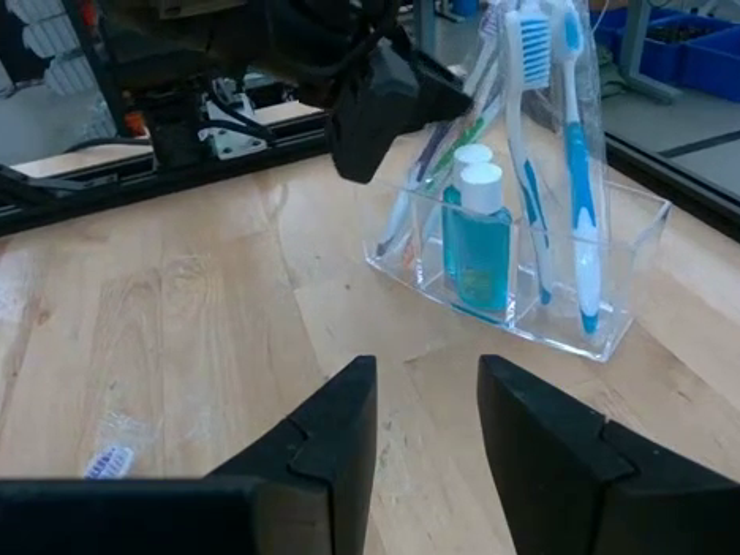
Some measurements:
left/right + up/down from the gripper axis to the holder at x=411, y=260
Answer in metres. 0.014 metres right and 0.053 metres down
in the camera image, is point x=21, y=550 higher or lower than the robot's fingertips lower
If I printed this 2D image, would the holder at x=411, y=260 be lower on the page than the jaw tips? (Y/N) N
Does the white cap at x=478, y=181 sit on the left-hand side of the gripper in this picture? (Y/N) N
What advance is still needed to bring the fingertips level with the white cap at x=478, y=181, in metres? 0.178 metres
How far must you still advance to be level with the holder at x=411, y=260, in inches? 9.7 inches
